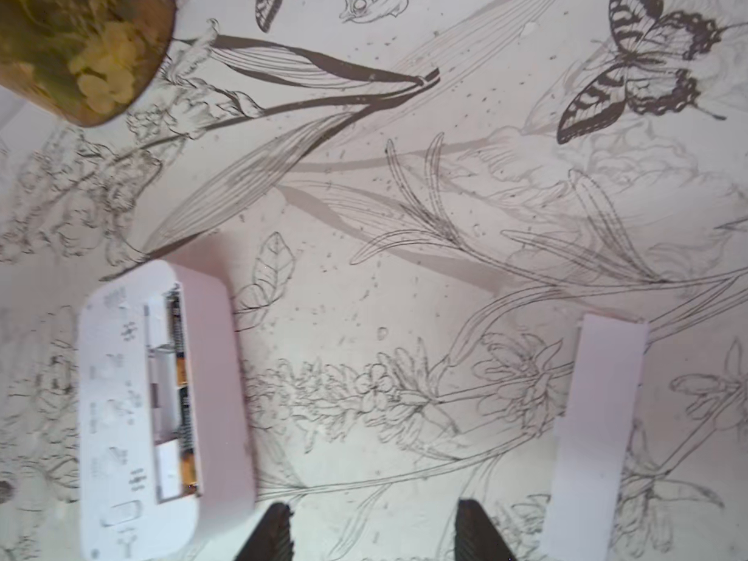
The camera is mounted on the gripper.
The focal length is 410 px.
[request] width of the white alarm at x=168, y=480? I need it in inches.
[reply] Around 3.4 inches across.
